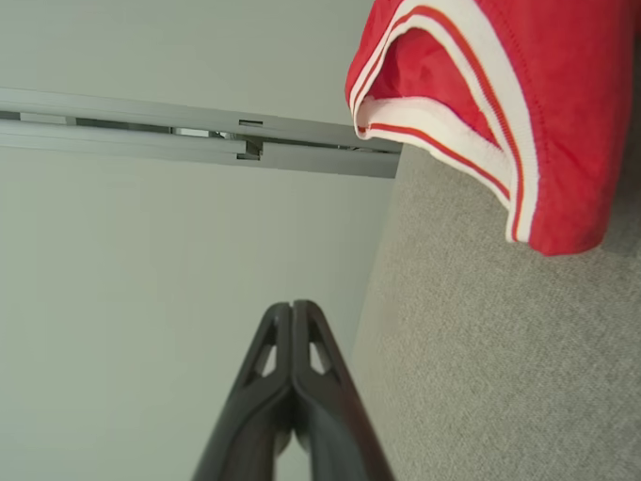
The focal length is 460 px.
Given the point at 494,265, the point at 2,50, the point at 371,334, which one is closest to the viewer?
the point at 494,265

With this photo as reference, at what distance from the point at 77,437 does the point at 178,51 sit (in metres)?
0.685

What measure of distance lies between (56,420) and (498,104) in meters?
0.878

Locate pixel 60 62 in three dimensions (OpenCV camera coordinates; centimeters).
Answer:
(-32.6, -22.5, 56.9)

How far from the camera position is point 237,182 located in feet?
2.194

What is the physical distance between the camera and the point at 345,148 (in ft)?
2.251

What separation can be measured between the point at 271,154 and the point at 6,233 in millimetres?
401

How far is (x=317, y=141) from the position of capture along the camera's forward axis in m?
0.672

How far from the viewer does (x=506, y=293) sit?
0.219 metres

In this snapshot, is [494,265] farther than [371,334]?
No

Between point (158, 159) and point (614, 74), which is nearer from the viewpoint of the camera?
point (614, 74)

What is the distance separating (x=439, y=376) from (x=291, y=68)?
48.4 centimetres

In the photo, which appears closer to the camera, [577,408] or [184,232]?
[577,408]

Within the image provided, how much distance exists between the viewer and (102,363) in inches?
29.11

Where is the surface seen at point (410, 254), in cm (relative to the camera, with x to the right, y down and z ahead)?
(5.8, 0.9, 30.5)

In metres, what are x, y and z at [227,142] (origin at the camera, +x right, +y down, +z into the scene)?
(-0.129, -0.136, 0.645)

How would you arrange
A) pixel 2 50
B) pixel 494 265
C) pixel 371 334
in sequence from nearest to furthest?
pixel 494 265 < pixel 371 334 < pixel 2 50

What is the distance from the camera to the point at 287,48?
617 millimetres

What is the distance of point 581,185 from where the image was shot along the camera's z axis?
0.523 ft

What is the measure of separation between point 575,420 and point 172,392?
73.5 cm

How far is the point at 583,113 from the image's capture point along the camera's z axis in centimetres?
15.3

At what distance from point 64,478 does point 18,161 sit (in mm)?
616

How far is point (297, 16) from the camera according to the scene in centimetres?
60.5
